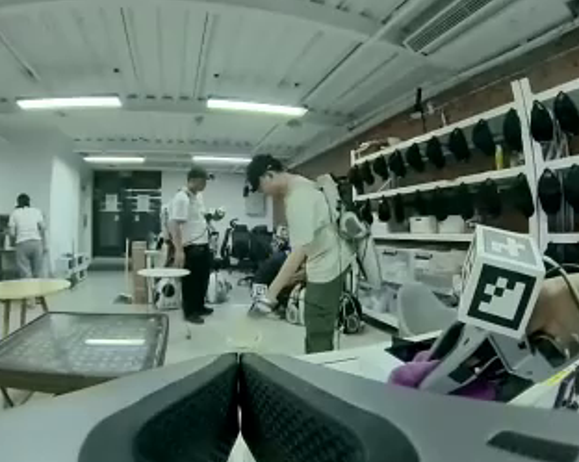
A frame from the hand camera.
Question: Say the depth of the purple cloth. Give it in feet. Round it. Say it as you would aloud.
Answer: One foot.

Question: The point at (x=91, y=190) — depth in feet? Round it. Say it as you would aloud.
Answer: Fifteen feet.

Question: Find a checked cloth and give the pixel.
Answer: No checked cloth in this image.

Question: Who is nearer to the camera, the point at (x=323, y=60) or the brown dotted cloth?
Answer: No brown dotted cloth in view.

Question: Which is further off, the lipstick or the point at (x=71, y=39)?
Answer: No lipstick in view.

